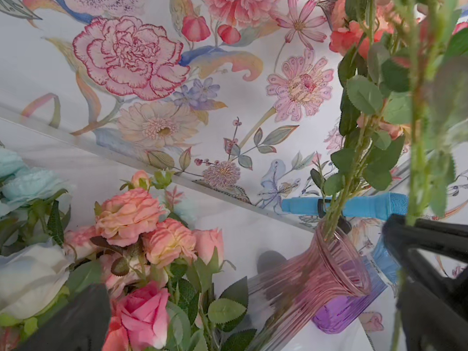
tool tip to the pink bud at x=195, y=29 (mm)	417
